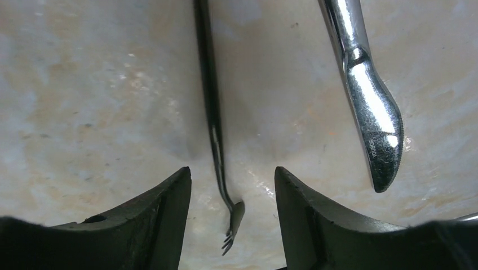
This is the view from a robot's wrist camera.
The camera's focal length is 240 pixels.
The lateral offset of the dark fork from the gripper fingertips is 0.2 cm right.
